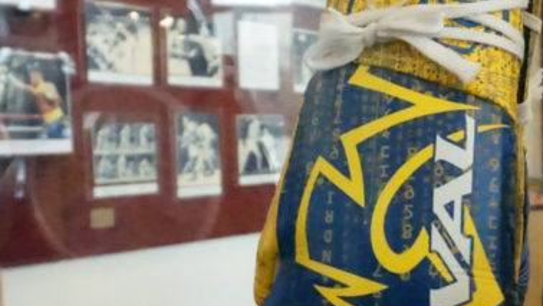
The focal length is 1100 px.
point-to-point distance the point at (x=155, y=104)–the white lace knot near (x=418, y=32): 33cm
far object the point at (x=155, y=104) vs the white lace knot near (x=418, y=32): The point at (x=155, y=104)
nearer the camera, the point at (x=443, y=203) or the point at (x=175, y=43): The point at (x=443, y=203)
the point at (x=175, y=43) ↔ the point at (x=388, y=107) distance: 32cm
